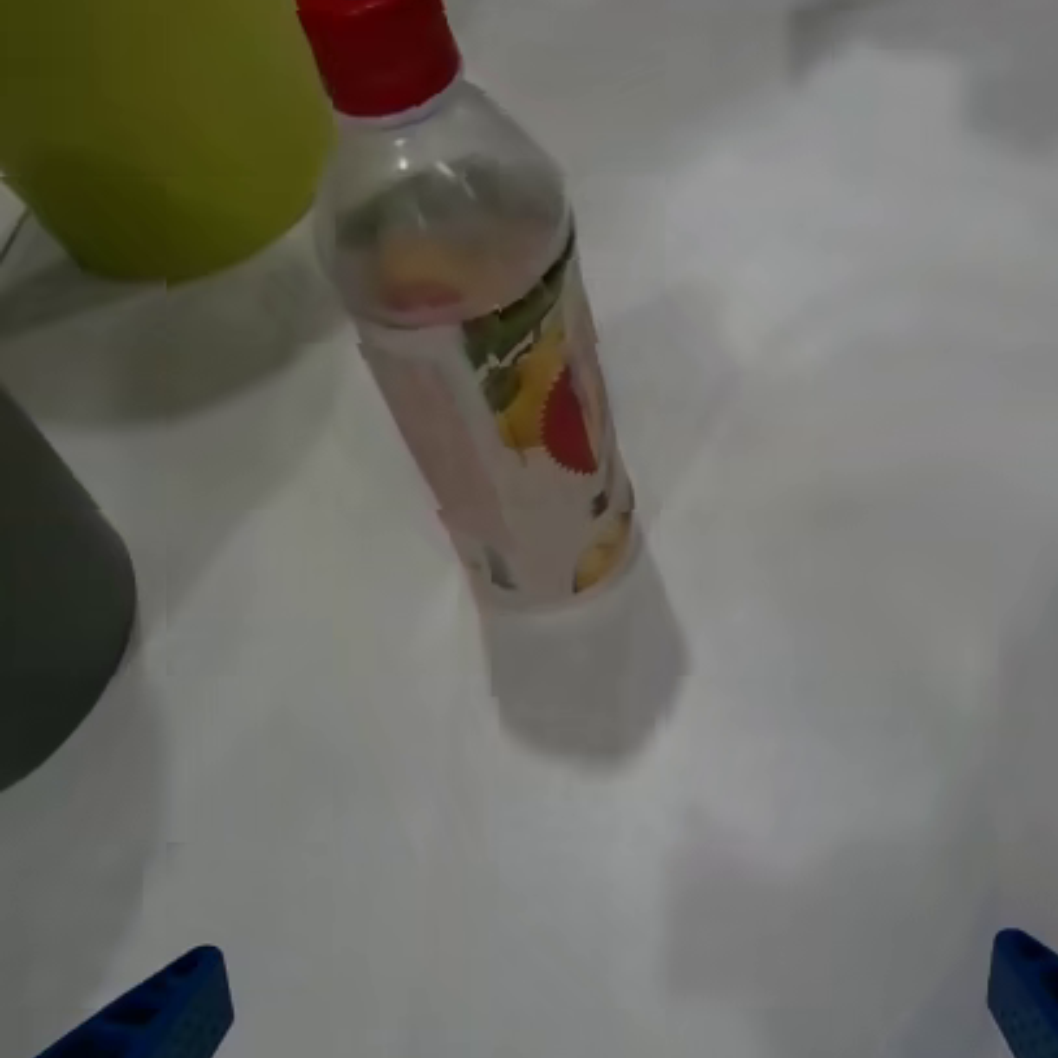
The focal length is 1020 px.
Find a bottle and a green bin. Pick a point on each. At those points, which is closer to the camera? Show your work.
Bottle: at (484, 328), depth ~ 26.2 cm
Green bin: at (144, 55), depth ~ 41.4 cm
Depths: 26.2 < 41.4
Closer: bottle
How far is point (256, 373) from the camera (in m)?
0.461
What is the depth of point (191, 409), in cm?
45.6
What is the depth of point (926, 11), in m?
0.518
